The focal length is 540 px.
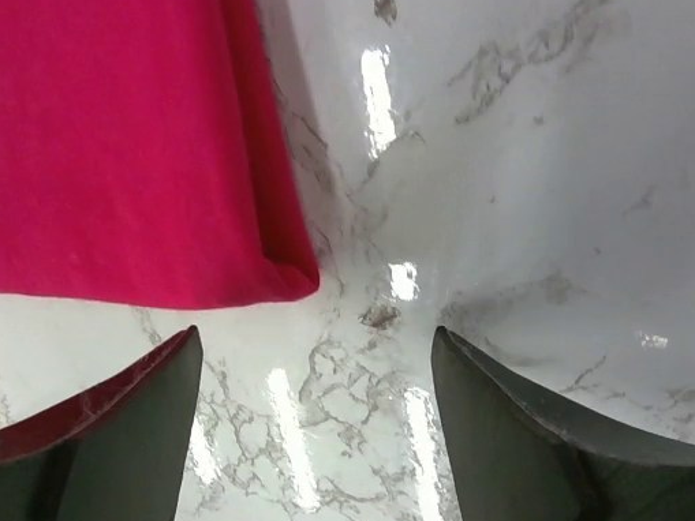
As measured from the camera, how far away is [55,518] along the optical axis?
0.217 ft

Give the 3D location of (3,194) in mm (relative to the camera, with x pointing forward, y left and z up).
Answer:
(182, 122, 24)

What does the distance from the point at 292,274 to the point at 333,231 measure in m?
0.017

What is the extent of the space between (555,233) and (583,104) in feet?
0.098

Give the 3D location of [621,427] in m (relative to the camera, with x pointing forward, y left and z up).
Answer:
(0.083, -0.042, -0.026)

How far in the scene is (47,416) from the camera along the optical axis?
86mm

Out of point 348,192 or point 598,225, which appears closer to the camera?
point 598,225

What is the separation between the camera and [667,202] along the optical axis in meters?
0.115

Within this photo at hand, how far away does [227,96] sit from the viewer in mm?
134

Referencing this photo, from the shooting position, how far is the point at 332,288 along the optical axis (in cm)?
16.1

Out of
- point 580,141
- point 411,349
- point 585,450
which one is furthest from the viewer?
point 411,349

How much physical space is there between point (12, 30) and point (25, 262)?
3.24 inches

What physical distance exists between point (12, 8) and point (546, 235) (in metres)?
0.159

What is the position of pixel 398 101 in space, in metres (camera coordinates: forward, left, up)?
(0.129, -0.012, 0.038)

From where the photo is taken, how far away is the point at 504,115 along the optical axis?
12.1 cm

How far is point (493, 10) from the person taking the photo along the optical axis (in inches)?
4.43

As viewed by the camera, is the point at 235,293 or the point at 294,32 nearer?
the point at 294,32

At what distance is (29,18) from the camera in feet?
0.482

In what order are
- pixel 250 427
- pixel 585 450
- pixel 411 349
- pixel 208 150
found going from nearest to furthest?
pixel 585 450, pixel 208 150, pixel 411 349, pixel 250 427

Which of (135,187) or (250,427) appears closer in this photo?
(135,187)

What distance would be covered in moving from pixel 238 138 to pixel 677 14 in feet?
0.320

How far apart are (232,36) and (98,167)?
0.061m

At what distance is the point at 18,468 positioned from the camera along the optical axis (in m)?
0.059
